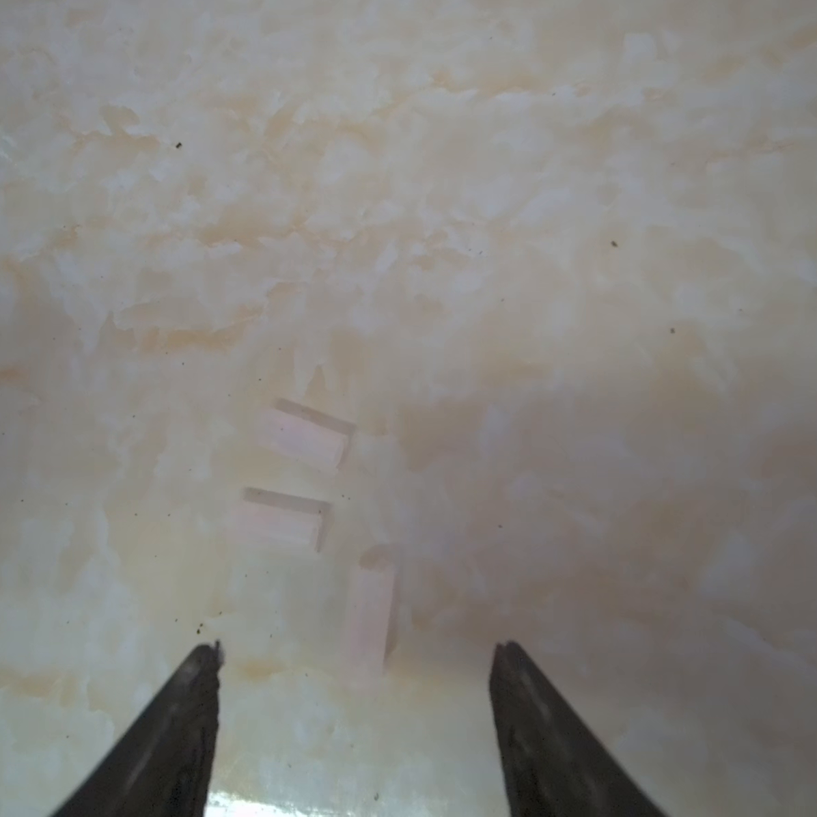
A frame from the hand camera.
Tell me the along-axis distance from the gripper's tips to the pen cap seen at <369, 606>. About 5.7 cm.
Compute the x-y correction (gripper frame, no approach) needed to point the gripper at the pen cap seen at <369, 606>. Right: 0.5 cm, down: 4.7 cm.
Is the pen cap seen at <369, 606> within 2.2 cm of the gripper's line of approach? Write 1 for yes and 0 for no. 0
